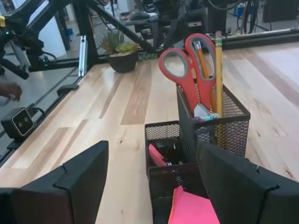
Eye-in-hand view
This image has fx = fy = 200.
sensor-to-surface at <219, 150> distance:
9.4 cm
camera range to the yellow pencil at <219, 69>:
24.9 cm
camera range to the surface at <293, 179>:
24.7 cm
